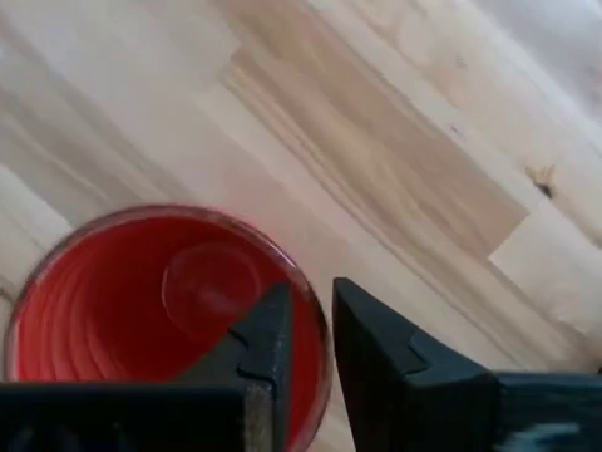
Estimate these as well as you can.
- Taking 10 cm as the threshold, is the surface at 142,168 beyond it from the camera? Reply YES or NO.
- YES.
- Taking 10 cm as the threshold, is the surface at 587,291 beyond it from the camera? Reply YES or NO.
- YES.
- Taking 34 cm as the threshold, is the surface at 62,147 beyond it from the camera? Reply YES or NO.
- NO.
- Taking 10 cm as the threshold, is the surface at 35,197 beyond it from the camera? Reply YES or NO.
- YES.
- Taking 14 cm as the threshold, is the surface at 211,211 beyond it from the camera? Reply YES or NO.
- YES.
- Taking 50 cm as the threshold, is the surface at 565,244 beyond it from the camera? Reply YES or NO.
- NO.
